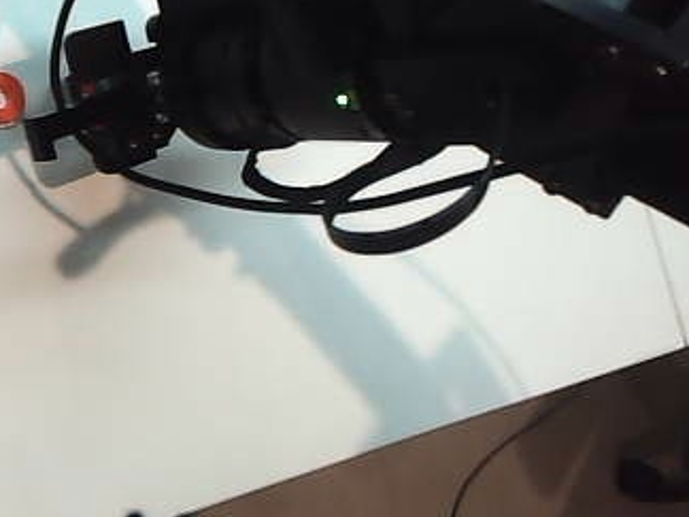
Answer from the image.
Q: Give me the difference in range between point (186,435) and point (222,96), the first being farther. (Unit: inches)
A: approximately 4 inches
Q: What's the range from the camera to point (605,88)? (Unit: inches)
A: approximately 10 inches
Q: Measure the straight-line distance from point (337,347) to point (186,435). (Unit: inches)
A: approximately 4 inches
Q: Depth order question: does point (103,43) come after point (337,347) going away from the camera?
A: no
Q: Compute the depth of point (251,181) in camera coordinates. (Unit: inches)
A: approximately 16 inches
